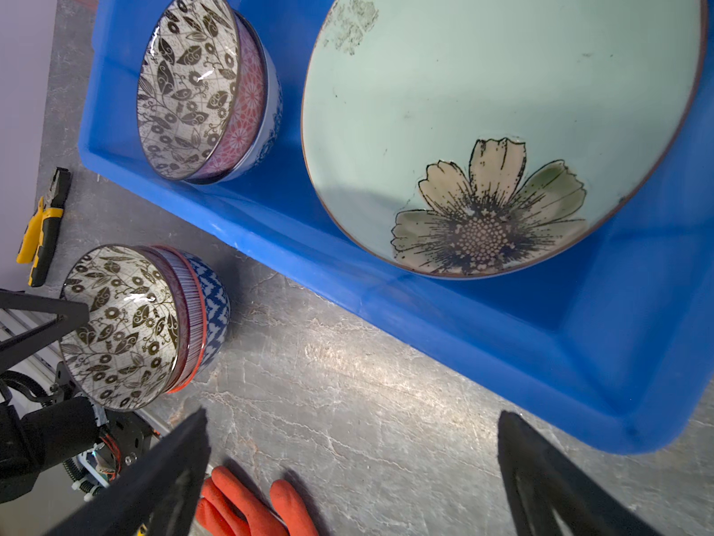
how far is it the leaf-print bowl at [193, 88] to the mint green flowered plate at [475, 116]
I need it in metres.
~0.225 metres
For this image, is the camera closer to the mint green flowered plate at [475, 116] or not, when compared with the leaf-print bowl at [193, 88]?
yes
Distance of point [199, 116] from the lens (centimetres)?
I'd estimate 25.1 centimetres.
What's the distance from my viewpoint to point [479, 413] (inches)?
That's 8.2 inches.
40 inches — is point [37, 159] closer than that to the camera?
yes
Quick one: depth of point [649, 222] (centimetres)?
About 13.1 centimetres.
